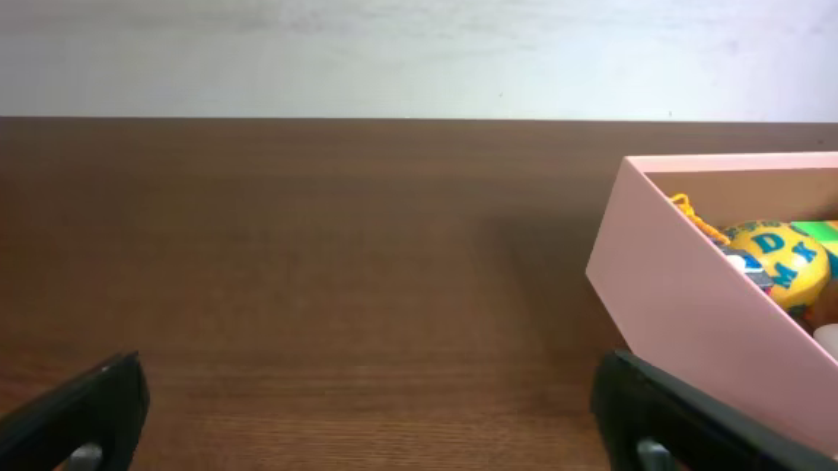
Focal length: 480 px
From the TCP, which is closer: the yellow lettered ball or the box seen at (700, 322)?

The box, it's closer.

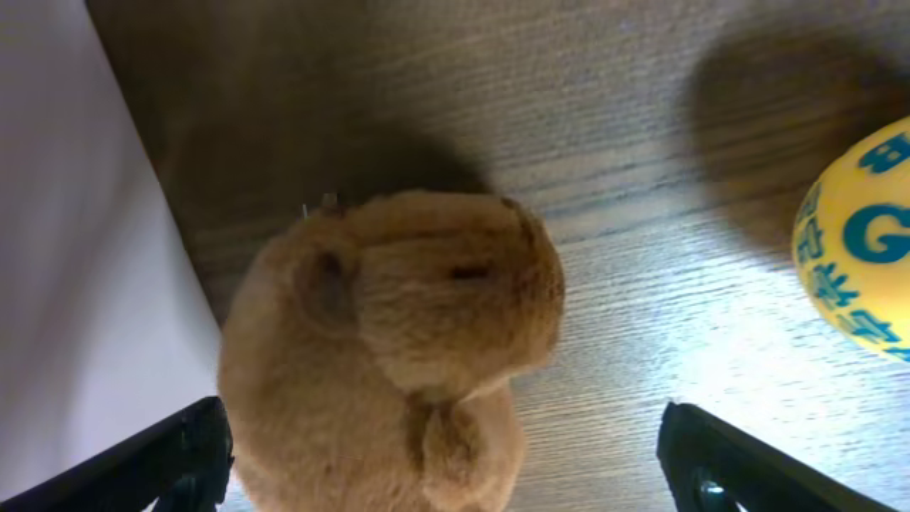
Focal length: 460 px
From the TCP, which is closer: the yellow letter ball or the brown plush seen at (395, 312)?

The brown plush, it's closer.

